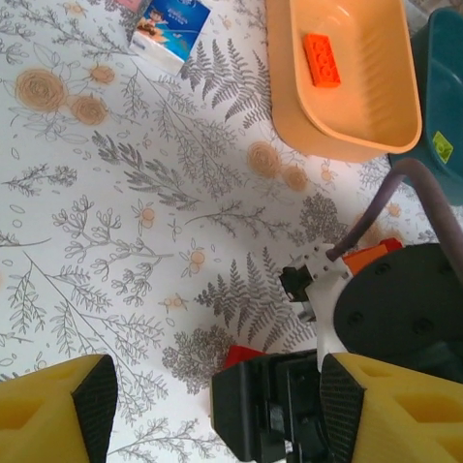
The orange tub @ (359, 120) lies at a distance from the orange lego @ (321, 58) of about nine centimetres.
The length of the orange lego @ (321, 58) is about seven centimetres.
